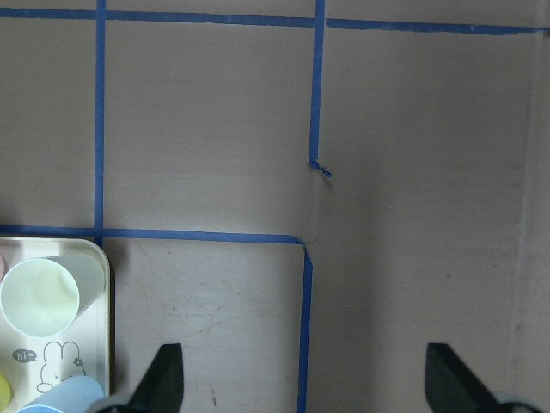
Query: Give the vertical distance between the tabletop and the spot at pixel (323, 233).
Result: Its height is 0.0 inches.
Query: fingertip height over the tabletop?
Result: The tips are 11.5 inches up.
